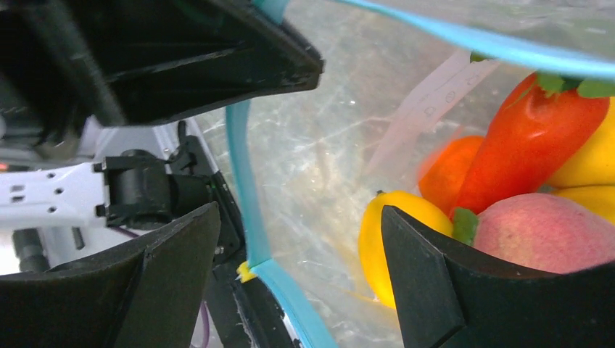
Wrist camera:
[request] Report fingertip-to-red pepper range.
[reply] Estimated at 11.9 cm.
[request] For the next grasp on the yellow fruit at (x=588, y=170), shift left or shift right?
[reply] Pretty sure it's right.
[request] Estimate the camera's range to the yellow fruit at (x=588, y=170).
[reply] Roughly 17.4 cm from the viewpoint.
